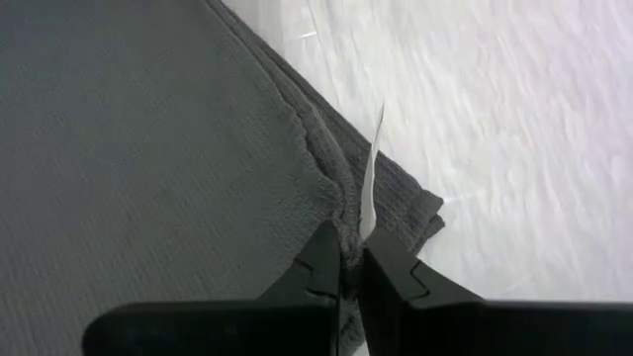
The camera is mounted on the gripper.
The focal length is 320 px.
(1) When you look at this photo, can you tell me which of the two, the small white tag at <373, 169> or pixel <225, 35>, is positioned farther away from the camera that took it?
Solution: Pixel <225, 35>
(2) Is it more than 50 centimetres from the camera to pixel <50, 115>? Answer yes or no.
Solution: No
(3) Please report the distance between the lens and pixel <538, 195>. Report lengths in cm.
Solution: 17.3 centimetres
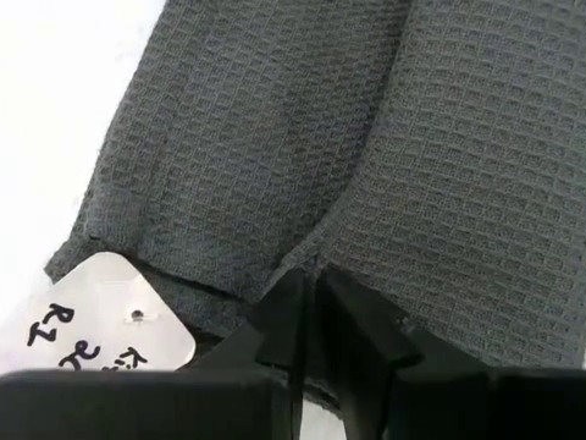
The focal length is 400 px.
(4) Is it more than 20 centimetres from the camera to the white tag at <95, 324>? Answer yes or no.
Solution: No
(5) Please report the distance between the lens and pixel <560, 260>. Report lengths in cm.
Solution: 10.1 centimetres
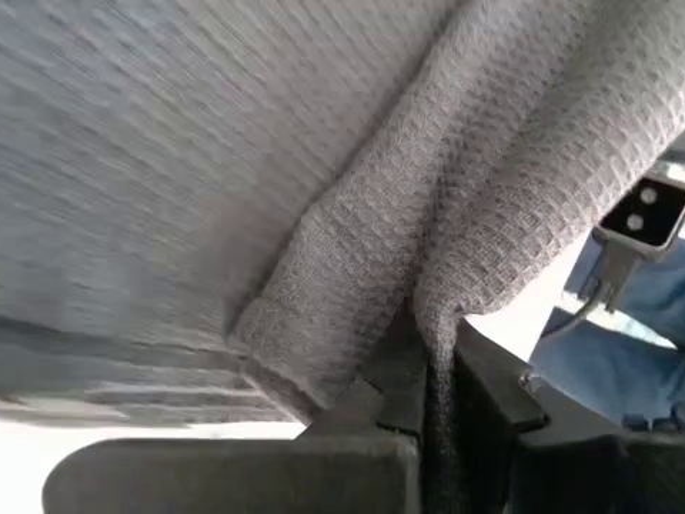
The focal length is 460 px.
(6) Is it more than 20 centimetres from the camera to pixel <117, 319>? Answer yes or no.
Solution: No
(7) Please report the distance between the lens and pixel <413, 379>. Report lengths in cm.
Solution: 7.1 centimetres
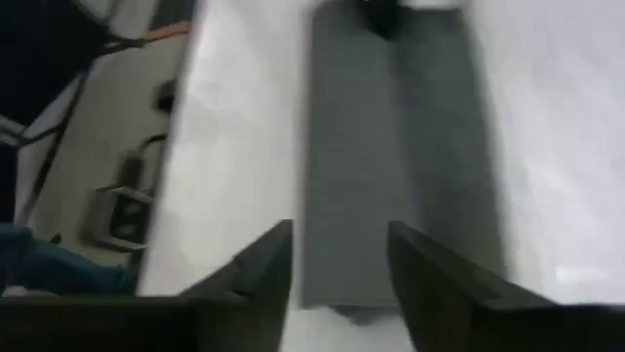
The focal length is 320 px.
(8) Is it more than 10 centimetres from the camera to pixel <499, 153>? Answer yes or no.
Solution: Yes
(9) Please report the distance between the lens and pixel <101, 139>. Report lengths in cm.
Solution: 166.2 centimetres
